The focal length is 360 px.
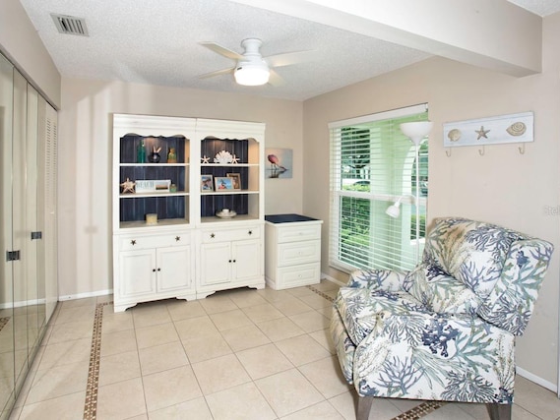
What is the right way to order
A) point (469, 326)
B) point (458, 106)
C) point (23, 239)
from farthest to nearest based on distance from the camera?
point (458, 106)
point (23, 239)
point (469, 326)

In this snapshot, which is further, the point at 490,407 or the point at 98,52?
the point at 98,52

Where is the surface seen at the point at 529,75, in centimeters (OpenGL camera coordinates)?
(170, 92, -244)

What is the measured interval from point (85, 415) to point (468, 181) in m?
3.09

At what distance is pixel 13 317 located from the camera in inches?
83.7

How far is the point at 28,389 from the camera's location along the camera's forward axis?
232 cm

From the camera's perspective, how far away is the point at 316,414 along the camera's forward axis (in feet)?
6.94

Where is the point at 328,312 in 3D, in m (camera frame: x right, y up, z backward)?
(0.49, -1.05, -3.67)

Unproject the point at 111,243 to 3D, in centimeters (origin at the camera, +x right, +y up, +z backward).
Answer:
(-192, -38, -406)

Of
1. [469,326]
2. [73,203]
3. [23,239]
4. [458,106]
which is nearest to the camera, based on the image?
[469,326]

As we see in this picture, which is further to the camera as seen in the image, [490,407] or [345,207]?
[345,207]

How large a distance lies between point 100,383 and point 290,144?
3.64m

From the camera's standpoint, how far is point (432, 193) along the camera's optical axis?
124 inches

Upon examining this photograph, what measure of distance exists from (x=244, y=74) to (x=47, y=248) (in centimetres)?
236

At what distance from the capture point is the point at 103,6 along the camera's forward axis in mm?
2260

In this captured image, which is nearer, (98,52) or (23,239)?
(23,239)

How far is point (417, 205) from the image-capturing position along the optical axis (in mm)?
3122

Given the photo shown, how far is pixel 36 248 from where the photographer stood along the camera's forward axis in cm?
276

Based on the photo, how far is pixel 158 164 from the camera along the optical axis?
379 cm

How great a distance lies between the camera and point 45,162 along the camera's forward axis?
10.1 ft

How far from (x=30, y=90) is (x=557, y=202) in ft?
12.1

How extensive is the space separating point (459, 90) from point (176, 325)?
3.20m

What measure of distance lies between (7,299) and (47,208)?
4.68ft
